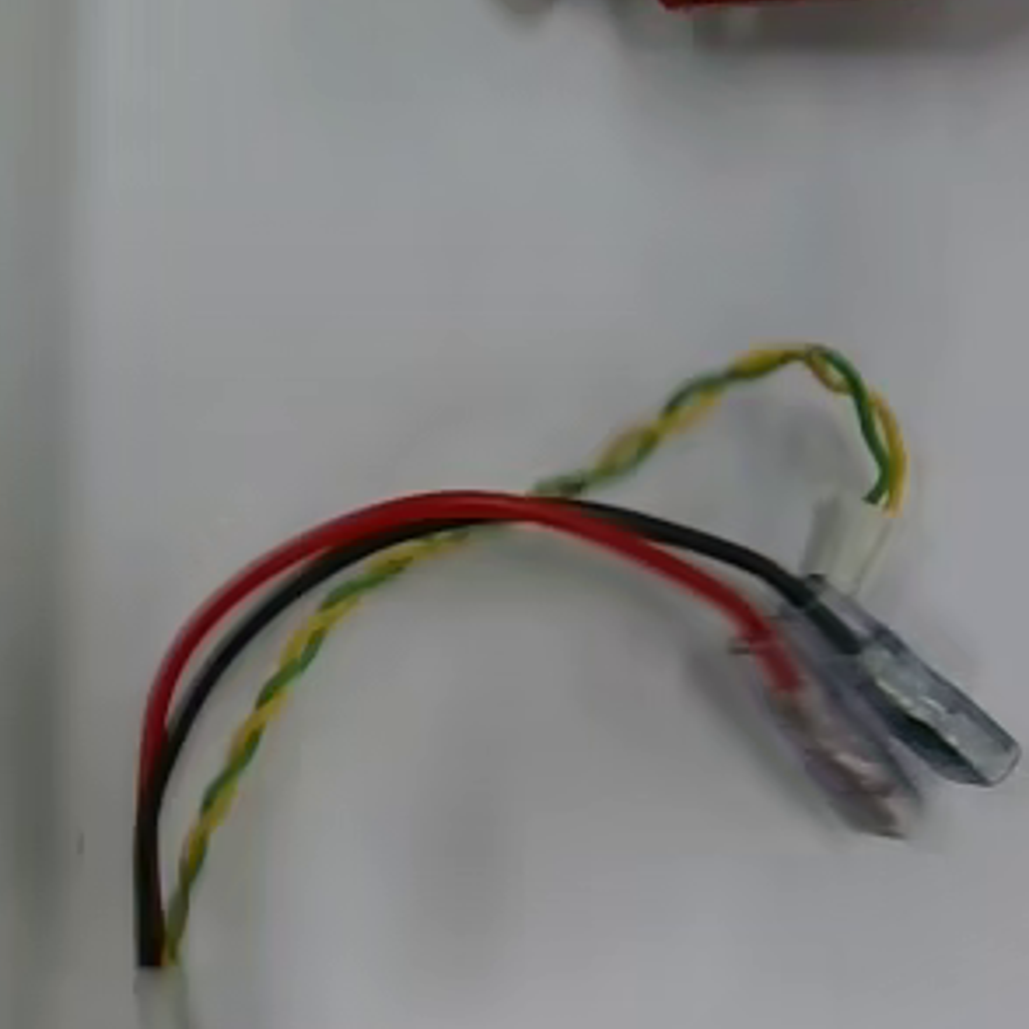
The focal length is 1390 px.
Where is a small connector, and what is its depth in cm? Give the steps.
Position in the image: (908, 694)
Edge pixels: (827, 628), (1002, 778)
Apparent size = √((1002 - 827)² + (778 - 628)²) = 230 px
Physical size ≈ 2.0 cm
Distance = focal length × physical size / apparent size = 1390 × 2.0 / 230 = 12.1 cm
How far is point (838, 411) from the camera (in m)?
0.11
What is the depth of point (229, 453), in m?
0.12
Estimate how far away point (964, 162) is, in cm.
10.9
